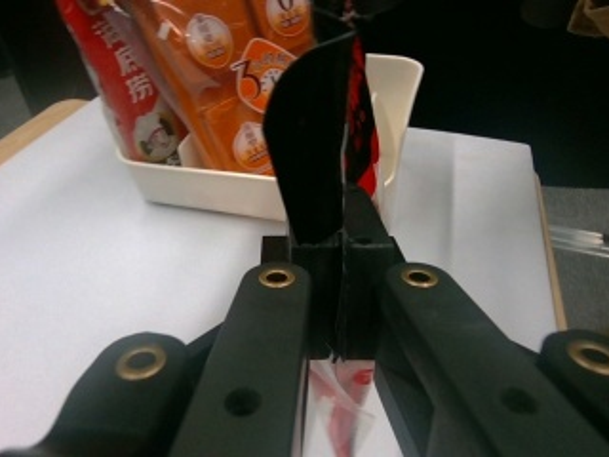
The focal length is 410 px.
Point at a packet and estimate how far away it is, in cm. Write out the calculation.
Position in the image: (147, 128)
Edges: (99, 91), (152, 65)
Apparent size = √((152 − 99)² + (91 − 65)²) = 59 px
Real size ≈ 4.2 cm
Distance from the camera = focal length × real size / apparent size = 410 × 4.2 / 59 = 29.2 cm
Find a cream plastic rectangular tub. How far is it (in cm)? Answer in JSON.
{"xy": [179, 185], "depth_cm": 33.0}
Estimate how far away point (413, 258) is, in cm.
31.3
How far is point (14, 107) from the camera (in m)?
1.938
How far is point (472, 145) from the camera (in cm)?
42.0
